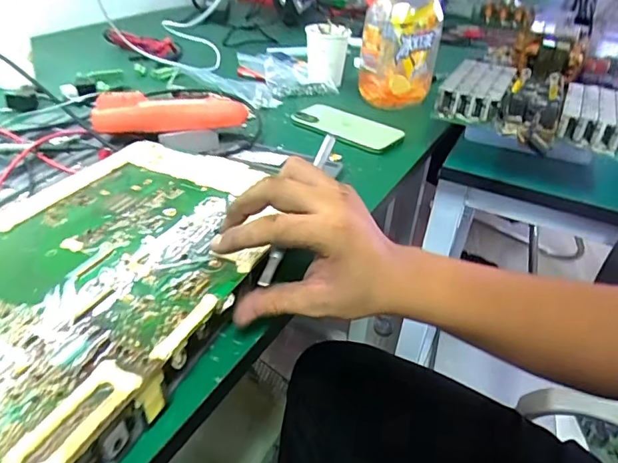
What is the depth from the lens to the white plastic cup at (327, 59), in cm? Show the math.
Opposite edges: (334, 24), (334, 86)
Physical size parallel to the image plane ~ 9.9 cm
Size in pixels = 86 - 24 = 62 px
Focal length ~ 490 px
Depth = focal length * physical size / size in pixels = 490 * 9.9 / 62 = 78.2 cm
